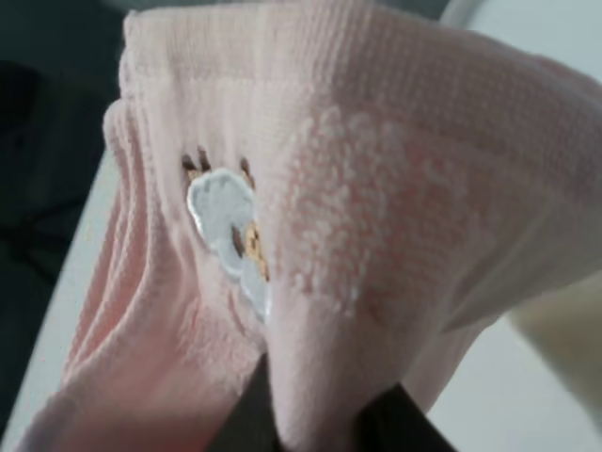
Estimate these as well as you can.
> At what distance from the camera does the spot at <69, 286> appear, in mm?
about 692 millimetres
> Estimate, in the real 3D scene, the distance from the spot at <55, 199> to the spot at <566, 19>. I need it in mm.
about 1864 millimetres
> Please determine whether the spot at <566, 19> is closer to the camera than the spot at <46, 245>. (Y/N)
Y
